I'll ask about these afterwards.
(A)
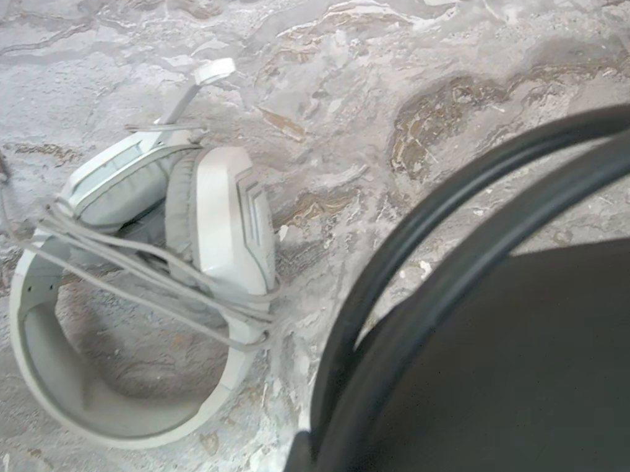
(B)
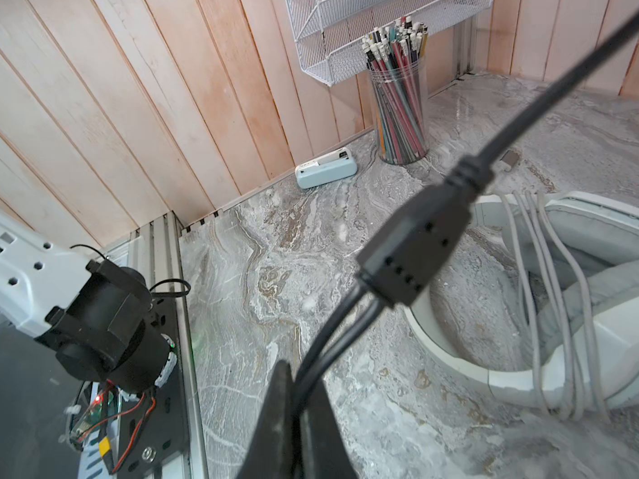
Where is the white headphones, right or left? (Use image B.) Right
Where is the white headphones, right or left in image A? Left
